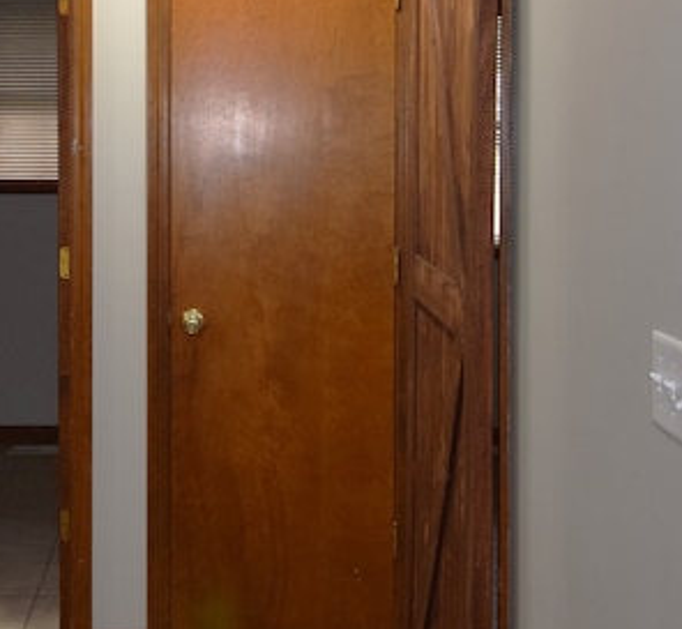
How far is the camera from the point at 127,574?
361 cm

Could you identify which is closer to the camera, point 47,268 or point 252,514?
point 252,514

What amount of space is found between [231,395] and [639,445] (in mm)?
1935

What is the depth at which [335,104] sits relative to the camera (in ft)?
11.3

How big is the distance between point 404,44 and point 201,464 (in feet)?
4.25

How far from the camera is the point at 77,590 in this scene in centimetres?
360

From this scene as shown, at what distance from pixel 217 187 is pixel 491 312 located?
1283 mm

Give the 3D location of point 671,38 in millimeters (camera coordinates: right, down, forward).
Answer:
(413, -344, 1544)

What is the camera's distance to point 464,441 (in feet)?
8.63

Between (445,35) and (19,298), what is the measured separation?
3.74m

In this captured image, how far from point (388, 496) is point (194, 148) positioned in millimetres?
1115

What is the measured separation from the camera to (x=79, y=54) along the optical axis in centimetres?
339

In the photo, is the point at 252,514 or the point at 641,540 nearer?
the point at 641,540

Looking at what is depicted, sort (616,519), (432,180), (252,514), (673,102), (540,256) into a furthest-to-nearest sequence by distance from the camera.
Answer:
(252,514)
(432,180)
(540,256)
(616,519)
(673,102)

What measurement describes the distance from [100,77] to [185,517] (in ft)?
4.11

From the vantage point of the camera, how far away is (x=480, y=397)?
8.00 feet

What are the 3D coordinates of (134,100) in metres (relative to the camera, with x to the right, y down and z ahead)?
(-0.57, -0.59, 3.42)

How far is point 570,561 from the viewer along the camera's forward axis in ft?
6.86

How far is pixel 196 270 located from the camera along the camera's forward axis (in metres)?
3.49

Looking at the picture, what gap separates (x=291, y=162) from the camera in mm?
3455

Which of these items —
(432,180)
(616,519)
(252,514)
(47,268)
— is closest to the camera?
(616,519)

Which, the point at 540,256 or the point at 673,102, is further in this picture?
the point at 540,256

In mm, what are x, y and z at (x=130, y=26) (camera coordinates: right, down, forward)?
(-583, -794, 3389)
